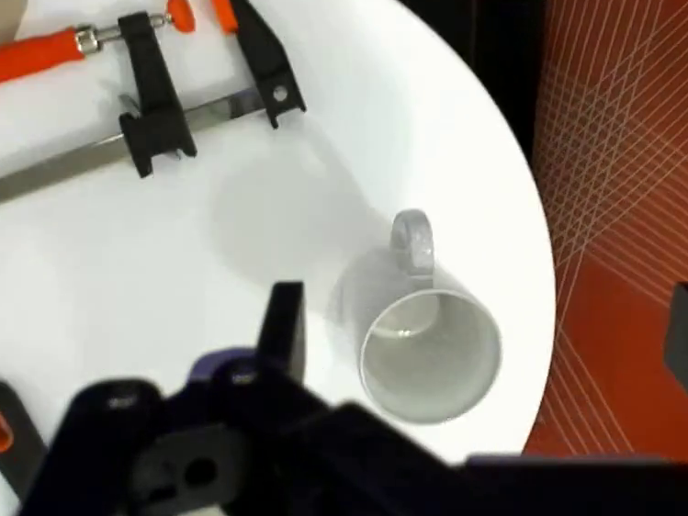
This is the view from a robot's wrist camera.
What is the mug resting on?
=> The mug is on the round white table.
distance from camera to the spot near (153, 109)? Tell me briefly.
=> I'd say 45.2 cm.
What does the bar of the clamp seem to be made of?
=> The bar seems to be made of metal.
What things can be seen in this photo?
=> A mug, a bar clamp, a round table, a patterned red floor and parts of a gripper.
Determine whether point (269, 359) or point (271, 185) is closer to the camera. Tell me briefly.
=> Pretty sure it's point (269, 359).
